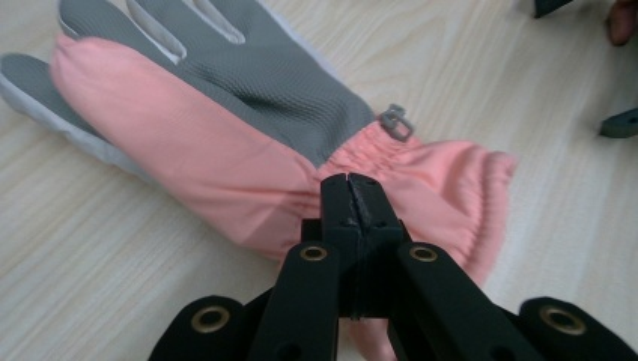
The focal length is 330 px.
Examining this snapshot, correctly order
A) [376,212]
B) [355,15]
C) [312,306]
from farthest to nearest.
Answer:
[355,15] > [376,212] > [312,306]

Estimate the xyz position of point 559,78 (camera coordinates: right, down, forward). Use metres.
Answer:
(0.153, -0.065, 0.206)

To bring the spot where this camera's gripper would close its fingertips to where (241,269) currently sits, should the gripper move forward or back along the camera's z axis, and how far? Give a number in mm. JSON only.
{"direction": "forward", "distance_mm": 28}

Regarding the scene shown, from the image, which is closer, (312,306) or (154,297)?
(312,306)

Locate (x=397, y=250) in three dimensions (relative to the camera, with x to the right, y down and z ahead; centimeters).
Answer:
(1.8, 1.6, 7.4)

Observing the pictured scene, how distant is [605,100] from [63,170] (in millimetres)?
306

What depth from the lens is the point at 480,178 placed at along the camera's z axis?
0.372 feet

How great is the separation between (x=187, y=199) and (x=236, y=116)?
3.5 cm

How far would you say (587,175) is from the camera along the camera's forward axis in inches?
7.14

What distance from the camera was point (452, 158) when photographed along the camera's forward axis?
0.122 metres

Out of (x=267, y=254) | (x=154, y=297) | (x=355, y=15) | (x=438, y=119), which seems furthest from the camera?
(x=355, y=15)

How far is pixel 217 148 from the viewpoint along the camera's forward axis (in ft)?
0.371

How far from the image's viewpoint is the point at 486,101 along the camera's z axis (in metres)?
0.193

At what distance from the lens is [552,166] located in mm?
181

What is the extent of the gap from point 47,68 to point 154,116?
66mm

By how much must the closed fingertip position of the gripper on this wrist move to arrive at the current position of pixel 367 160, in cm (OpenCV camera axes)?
(0.9, -1.5, 1.2)

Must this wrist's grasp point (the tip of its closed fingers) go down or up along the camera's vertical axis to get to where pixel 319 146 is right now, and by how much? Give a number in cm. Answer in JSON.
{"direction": "up", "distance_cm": 2.1}

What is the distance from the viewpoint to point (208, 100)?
0.390 feet

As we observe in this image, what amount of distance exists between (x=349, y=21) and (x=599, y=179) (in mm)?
171

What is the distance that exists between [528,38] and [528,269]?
0.156 metres

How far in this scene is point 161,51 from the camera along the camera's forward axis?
144 millimetres

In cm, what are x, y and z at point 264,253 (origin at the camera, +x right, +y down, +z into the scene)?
(-1.9, 2.5, 11.3)

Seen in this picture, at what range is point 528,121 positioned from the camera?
0.191 m

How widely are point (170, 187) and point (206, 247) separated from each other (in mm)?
43

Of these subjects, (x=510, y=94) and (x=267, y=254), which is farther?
(x=510, y=94)

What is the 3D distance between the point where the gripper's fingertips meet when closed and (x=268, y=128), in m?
0.042
